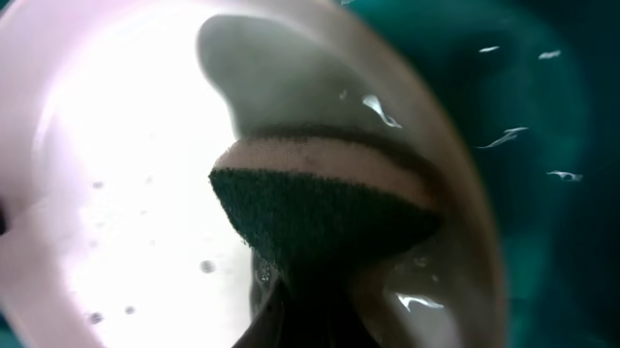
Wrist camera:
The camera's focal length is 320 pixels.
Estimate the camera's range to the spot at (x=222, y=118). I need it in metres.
Close to 0.099 m.

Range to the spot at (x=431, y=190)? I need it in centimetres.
The depth is 8.3 cm.

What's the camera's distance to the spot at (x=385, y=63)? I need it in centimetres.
That's 8.2 cm.

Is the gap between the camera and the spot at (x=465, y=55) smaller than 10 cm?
Yes.

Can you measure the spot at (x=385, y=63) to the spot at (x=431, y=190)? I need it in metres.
Around 0.036 m, point to point.

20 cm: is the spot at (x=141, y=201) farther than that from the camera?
No.

